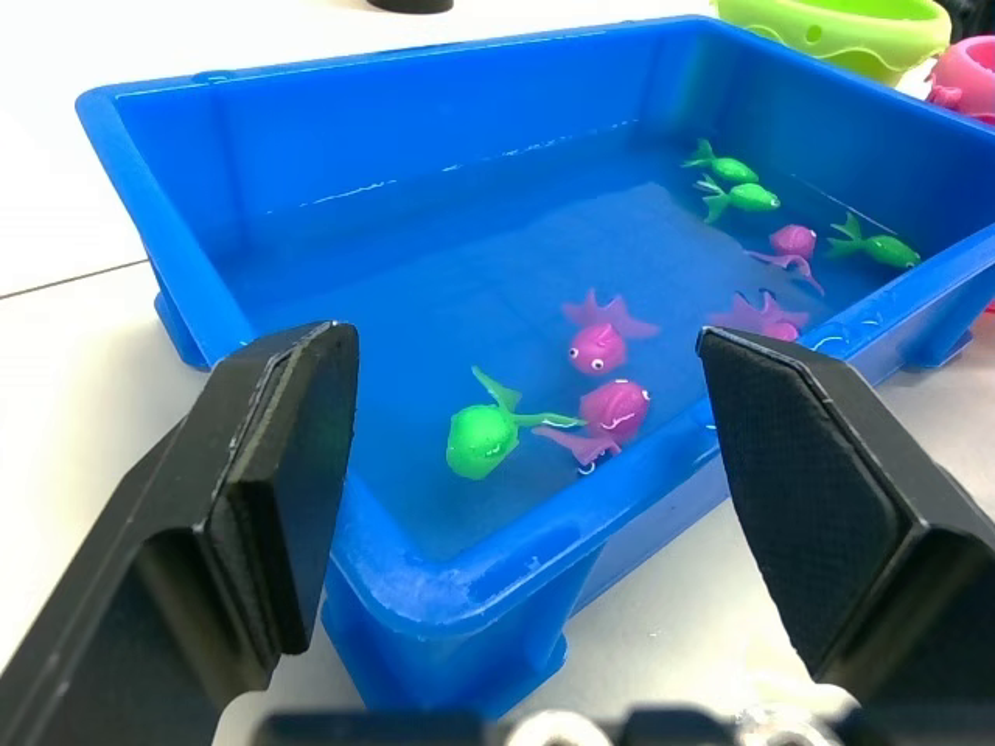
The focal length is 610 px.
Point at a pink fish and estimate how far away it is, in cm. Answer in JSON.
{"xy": [796, 240], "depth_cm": 26.6}
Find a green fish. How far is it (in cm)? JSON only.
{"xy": [482, 428], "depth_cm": 16.3}
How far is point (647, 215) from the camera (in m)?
0.28
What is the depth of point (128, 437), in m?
0.18
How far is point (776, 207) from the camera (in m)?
0.29
